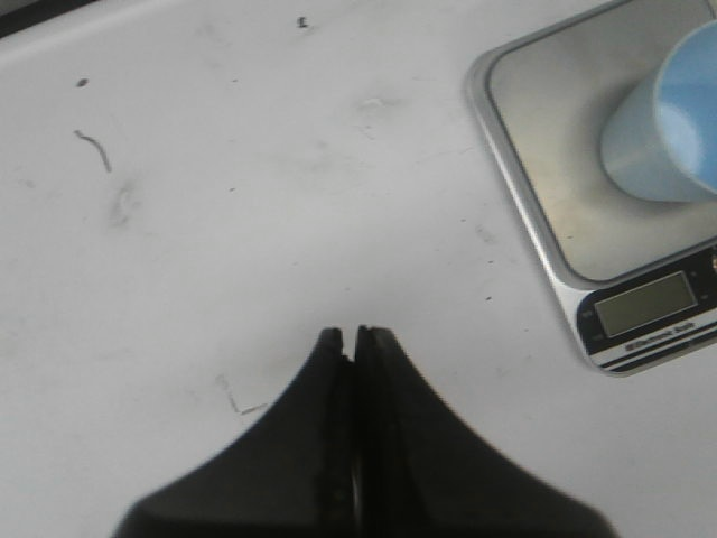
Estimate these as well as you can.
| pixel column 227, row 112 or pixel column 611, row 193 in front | Pixel column 611, row 193 |
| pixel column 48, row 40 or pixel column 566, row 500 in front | Pixel column 566, row 500 |
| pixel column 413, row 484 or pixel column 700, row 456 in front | Pixel column 413, row 484 |
